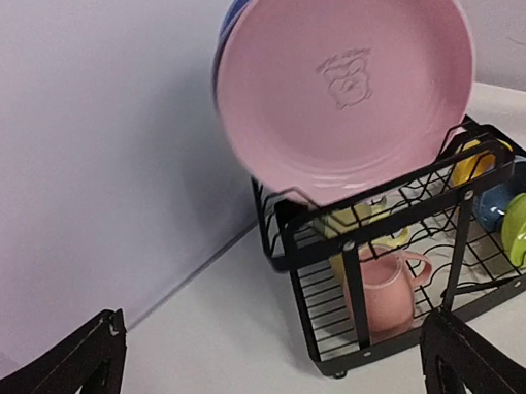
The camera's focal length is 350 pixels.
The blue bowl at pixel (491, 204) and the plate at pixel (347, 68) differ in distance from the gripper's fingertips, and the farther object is the blue bowl.
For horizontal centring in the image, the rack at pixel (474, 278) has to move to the left.
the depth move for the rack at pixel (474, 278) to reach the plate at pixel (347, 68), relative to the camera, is closer
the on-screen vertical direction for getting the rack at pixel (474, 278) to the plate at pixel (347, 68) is up
